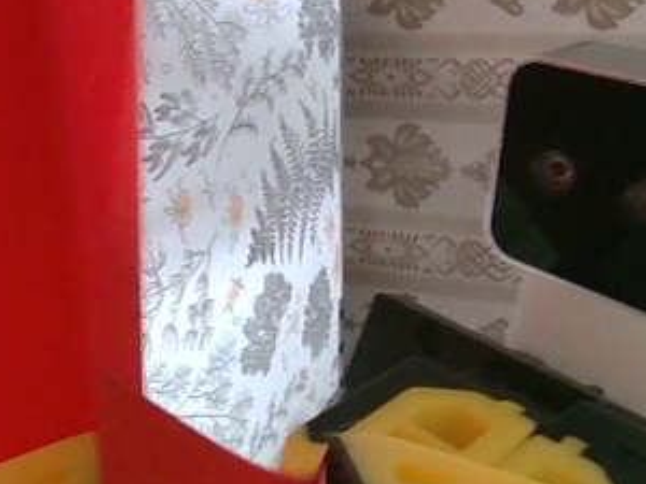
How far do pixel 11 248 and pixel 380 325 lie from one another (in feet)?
0.36

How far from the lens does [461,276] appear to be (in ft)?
2.25

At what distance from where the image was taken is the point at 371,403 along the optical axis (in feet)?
0.49

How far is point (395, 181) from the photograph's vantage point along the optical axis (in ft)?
2.24

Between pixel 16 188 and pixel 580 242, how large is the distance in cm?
15.3

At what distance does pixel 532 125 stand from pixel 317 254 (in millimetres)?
403

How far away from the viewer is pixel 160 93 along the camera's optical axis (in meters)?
0.35

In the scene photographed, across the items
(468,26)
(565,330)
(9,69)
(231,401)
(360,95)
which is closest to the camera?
(565,330)

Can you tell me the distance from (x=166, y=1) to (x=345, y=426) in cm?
24.9

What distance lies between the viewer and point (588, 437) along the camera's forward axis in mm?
148

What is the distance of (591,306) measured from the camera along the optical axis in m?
0.17

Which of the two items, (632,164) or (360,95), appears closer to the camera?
(632,164)

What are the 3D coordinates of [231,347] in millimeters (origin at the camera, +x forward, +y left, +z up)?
(444, 49, -55)

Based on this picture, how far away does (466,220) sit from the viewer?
67.2 cm

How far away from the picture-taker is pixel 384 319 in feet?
0.62

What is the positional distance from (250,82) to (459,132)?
0.26m

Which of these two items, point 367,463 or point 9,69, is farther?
point 9,69

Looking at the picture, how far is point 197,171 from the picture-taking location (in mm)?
385

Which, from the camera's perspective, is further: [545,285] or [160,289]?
[160,289]

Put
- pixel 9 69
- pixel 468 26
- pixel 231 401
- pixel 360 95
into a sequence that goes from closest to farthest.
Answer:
pixel 9 69 → pixel 231 401 → pixel 468 26 → pixel 360 95

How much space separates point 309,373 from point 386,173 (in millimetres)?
191

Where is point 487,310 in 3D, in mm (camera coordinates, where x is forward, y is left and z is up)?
(686, -127, -52)

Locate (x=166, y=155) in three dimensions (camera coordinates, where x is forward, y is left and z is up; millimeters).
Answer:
(356, 68, 37)
